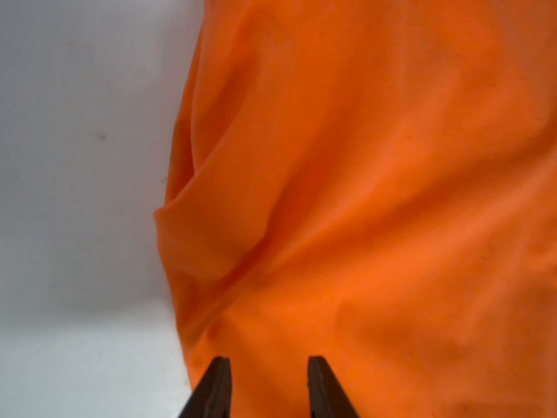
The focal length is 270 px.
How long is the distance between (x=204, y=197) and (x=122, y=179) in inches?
1.33

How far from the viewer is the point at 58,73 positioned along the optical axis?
0.345ft

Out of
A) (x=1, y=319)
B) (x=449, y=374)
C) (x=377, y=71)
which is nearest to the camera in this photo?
(x=1, y=319)

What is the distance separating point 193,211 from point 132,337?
5.6cm

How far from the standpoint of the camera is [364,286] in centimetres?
13.9

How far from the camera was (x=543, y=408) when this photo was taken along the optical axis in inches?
6.50

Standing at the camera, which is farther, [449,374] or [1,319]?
[449,374]

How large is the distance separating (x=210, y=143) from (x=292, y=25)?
6.1cm

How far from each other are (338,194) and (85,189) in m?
0.108

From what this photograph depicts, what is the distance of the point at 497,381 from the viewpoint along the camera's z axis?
158 millimetres

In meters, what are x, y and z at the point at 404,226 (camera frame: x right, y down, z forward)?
(0.064, 0.009, 0.141)

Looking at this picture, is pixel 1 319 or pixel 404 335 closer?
pixel 1 319

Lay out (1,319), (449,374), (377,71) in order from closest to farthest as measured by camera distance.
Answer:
(1,319), (377,71), (449,374)

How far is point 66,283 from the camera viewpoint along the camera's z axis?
0.106 metres

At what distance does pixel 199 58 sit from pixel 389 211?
111 mm

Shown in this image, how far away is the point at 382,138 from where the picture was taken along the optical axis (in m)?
0.131

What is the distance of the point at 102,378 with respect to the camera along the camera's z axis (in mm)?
110

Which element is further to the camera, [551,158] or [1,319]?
[551,158]

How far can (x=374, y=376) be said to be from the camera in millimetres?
142

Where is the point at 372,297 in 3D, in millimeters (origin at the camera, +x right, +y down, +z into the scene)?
(48, 43, 140)

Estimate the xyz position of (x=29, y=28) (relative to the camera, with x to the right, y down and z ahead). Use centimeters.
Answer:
(-9.5, -6.4, 10.2)

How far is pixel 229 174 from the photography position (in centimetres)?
12.1

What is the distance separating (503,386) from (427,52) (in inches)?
7.09
